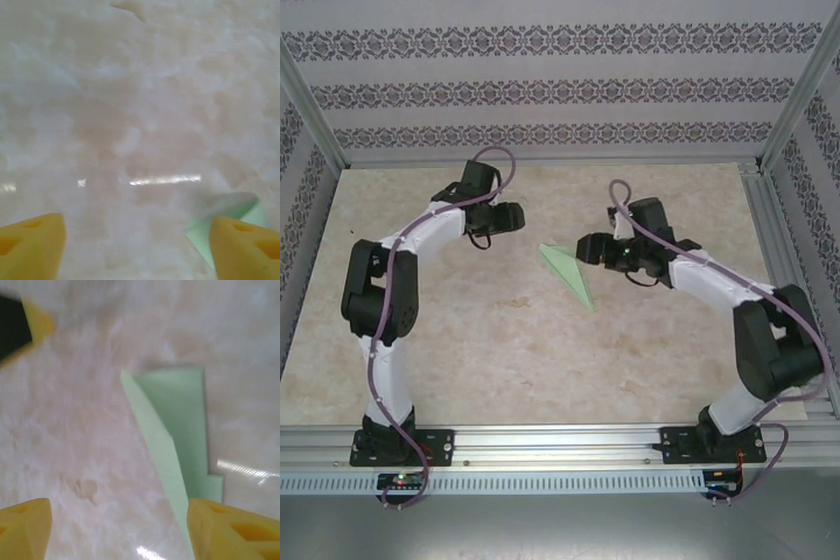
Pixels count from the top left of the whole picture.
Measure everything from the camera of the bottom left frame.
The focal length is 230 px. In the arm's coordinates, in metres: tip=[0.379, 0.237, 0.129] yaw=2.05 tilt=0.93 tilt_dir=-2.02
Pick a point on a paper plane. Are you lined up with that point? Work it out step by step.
Paper plane: pixel (176, 431)
Where the gripper would land, going straight down: (213, 493)
Gap right in the picture: about -0.026 m
Gap up in the picture: about 0.055 m
Picture right, in the arm's axes = (cos(yaw), sin(yaw)) = (cos(2.05), sin(2.05)) = (-0.461, 0.887)
Picture up, in the arm's axes = (-sin(yaw), cos(yaw)) = (-0.887, -0.461)
Move = gap right * picture right + gap up * picture up = -0.026 * (-0.461, 0.887) + 0.055 * (-0.887, -0.461) = (-0.037, -0.048) m
Target = tip + move = (0.379, 0.237) + (-0.037, -0.048) = (0.342, 0.189) m
Distance to move = sqrt((-0.037)^2 + (-0.048)^2) = 0.061 m
Lined up (within 0.02 m)? 0.061 >= 0.02, so no
